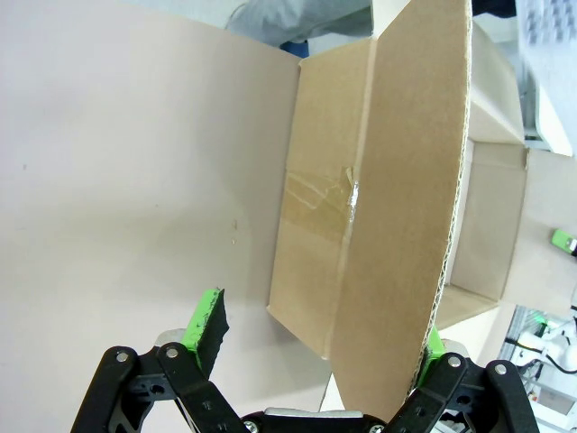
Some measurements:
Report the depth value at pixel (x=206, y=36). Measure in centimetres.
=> 25.1 centimetres
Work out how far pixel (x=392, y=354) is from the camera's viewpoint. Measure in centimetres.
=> 13.6 centimetres
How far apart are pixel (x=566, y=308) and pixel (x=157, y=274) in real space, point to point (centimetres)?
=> 52.3 centimetres
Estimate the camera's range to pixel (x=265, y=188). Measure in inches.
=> 12.1 inches
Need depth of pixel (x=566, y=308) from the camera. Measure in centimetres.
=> 33.5 centimetres
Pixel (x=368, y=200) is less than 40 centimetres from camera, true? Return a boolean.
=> True
